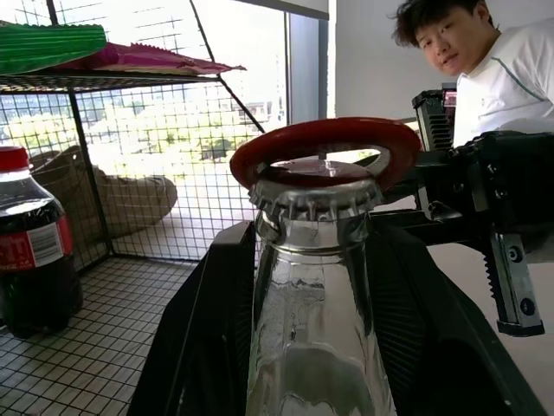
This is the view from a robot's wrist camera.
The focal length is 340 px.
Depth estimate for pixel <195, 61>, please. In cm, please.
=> 25.5 centimeters.
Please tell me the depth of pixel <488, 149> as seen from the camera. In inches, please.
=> Around 5.2 inches.
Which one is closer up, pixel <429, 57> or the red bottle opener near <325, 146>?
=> The red bottle opener near <325, 146>.
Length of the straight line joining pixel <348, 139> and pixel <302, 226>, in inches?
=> Best guess: 0.9 inches.
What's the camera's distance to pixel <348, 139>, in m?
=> It's about 0.061 meters away.
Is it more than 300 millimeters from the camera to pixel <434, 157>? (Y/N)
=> N
